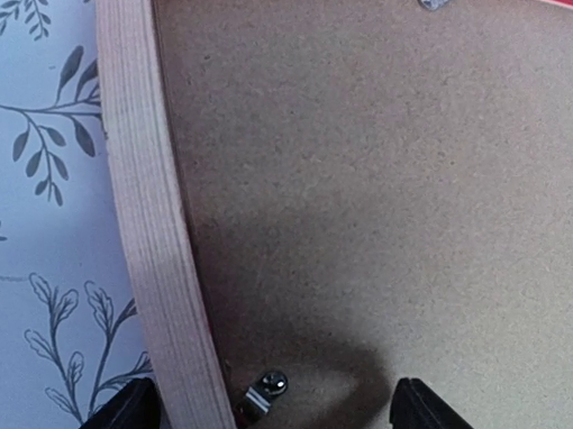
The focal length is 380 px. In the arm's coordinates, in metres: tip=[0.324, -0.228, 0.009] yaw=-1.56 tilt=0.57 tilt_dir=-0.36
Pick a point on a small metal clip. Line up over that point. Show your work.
Small metal clip: pixel (251, 409)
Spot straight below the gripper: (270, 392)
Gap right in the picture ≈ -0.006 m
Gap up in the picture ≈ -0.005 m
Picture right, in the arm's axes = (cos(yaw), sin(yaw)) = (cos(-1.56), sin(-1.56)) = (0.011, -1.000)
Picture up, in the arm's axes = (-sin(yaw), cos(yaw)) = (1.000, 0.011)
Move = gap right · picture right + gap up · picture up = -0.006 · (0.011, -1.000) + (-0.005) · (1.000, 0.011) = (-0.005, 0.006) m
New position = tip + move = (0.324, -0.228) + (-0.005, 0.006) = (0.319, -0.222) m
Distance to move = √((-0.005)² + 0.006²) = 0.008 m
Lined up before moving (within 0.02 m)? 0.008 < 0.02, so yes
